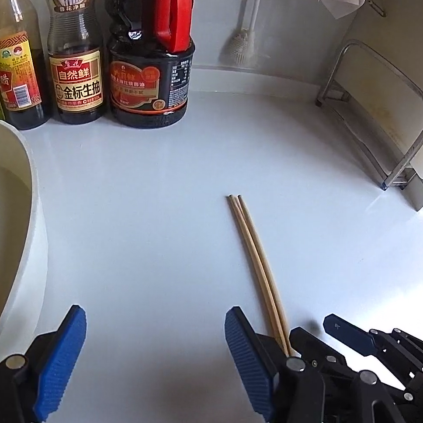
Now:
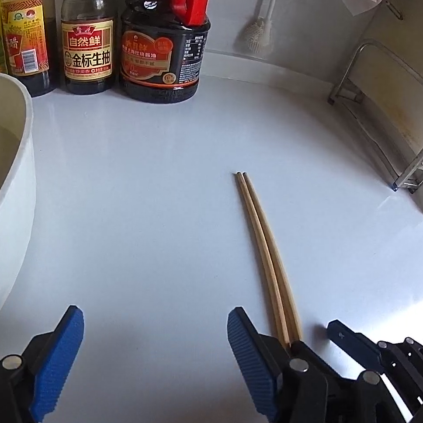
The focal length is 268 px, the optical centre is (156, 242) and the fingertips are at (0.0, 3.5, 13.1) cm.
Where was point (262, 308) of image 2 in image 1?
[257, 309]
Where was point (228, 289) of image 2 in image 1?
[224, 292]
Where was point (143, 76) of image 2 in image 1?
[133, 104]
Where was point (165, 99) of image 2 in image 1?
[156, 124]
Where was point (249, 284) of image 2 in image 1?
[244, 288]
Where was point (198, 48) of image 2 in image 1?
[184, 72]
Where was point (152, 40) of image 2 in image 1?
[139, 70]
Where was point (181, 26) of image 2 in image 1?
[166, 54]
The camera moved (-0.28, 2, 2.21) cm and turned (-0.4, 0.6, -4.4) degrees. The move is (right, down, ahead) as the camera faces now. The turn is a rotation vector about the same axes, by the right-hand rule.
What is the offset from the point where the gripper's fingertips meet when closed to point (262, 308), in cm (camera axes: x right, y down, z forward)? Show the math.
Same point in image 1: (257, 309)
Lens distortion: too large to triangulate
Depth ≈ 17.5 cm
Right of the camera ≈ 7.5 cm
Down from the camera ≈ 4.7 cm
From the fingertips = (right, down, depth) - fingertips = (7.5, 4.7, 17.5) - (0.0, 3.5, 13.1) = (7.5, 1.2, 4.4) cm
Would closing now pinch that exact spot? no
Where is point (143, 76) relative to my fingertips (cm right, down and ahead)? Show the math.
Same point in image 1: (133, 104)
Lens distortion: too large to triangulate
Depth ≈ 25.5 cm
Right of the camera ≈ -1.4 cm
Down from the camera ≈ -18.3 cm
From the fingertips = (right, down, depth) - fingertips = (-1.4, -18.3, 25.5) - (0.0, 3.5, 13.1) = (-1.4, -21.8, 12.4) cm
Would closing now pinch that exact spot? no
